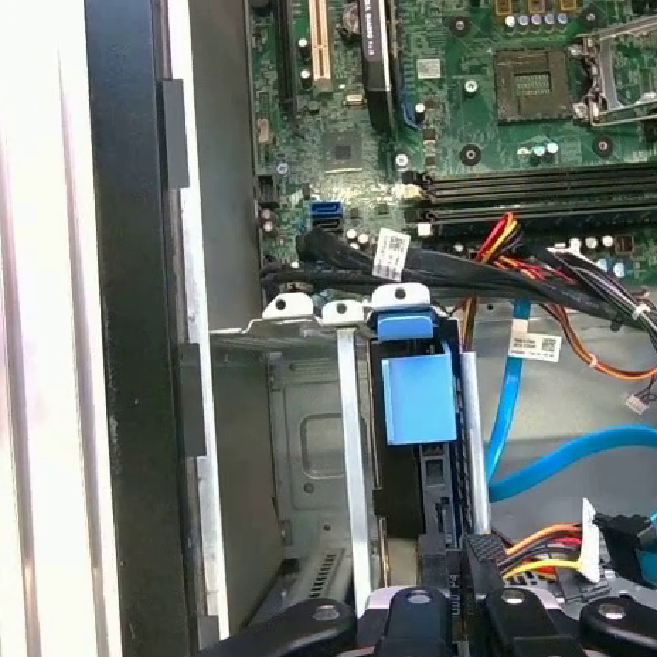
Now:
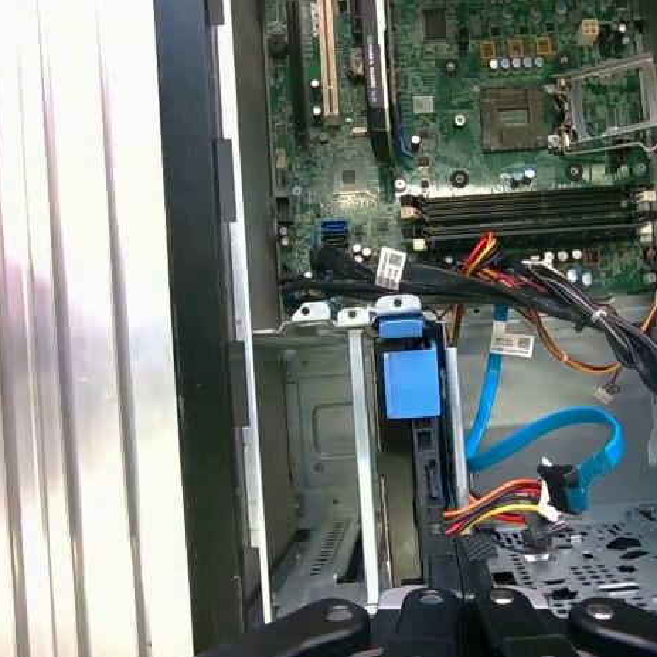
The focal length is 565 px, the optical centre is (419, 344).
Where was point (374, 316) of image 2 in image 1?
[370, 312]
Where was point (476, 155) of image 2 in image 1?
[490, 127]
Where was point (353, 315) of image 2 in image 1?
[342, 309]
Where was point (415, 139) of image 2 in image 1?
[419, 108]
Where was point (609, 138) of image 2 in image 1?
[644, 106]
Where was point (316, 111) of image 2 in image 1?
[304, 75]
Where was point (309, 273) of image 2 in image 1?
[296, 264]
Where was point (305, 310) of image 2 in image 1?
[280, 304]
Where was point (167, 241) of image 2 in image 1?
[96, 211]
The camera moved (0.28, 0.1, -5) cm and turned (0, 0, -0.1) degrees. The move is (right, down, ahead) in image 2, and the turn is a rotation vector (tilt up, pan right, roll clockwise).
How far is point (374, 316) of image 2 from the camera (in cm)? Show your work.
Match in image 1: (370, 312)
Lens distortion: small
Without the rotation = (370, 312) rotated by (0, 0, 0.1) degrees = (370, 312)
Disparity in x = 370 − 374 = -4 px, too small to triangulate
Depth by eye ≈ 22.0 cm
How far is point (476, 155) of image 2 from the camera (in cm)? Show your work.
Match in image 1: (490, 127)
Lens distortion: small
Without the rotation = (490, 127) rotated by (0, 0, 0.1) degrees = (490, 127)
Disparity in y = 127 − 155 = -28 px
Pixels from centre = 127 − 344 = -217 px
Depth = (focal length × move down − pixels from centre × move ahead) / disparity = (565 × 0.1 − (-217) × (-5)) / (-28) = (56.5 − 1085) / (-28) = -1028.5 / (-28) = 36.7 cm
